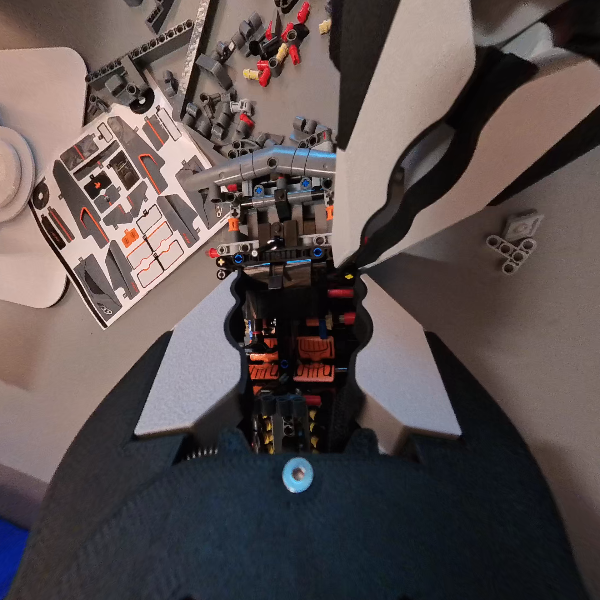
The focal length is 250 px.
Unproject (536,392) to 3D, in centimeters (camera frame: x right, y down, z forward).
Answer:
(14.2, 5.5, 15.1)

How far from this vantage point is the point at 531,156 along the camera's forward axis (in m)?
0.082

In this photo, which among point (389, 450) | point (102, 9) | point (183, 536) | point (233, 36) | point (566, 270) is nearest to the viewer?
point (183, 536)

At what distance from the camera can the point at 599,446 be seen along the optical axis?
145mm

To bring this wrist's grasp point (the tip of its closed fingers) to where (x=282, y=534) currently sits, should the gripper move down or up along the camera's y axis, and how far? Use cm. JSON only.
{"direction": "down", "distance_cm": 5.4}

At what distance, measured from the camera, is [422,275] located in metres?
0.163

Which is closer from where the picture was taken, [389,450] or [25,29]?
[389,450]

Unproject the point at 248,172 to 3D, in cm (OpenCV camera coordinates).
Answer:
(-3.1, -7.6, 15.0)

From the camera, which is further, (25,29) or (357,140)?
(25,29)

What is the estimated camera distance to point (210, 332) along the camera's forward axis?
90mm

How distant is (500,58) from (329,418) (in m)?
0.161

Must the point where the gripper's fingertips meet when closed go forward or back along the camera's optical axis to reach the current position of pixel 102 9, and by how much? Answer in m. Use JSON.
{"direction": "forward", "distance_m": 0.059}

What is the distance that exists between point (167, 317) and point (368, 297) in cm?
16.7

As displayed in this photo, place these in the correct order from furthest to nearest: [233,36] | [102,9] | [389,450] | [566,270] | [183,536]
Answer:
1. [102,9]
2. [233,36]
3. [566,270]
4. [389,450]
5. [183,536]

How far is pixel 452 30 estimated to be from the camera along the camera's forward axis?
6.2 centimetres

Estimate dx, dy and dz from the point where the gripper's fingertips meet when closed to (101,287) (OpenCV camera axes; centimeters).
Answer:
(-17.0, 0.5, 6.4)

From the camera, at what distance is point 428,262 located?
0.162 m

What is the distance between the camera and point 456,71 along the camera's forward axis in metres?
0.067

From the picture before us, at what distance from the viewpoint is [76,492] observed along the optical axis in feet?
0.165

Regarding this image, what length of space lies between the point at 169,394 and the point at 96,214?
0.224 metres

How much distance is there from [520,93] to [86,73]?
310mm

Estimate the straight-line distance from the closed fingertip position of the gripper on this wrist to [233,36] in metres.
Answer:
0.180

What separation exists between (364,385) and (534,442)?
0.160 m

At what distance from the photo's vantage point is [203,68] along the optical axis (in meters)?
0.184

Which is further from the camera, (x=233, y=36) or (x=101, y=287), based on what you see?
(x=101, y=287)

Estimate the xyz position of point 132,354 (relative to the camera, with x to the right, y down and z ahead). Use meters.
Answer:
(-0.141, 0.046, 0.212)

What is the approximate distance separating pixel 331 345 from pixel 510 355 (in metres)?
0.110
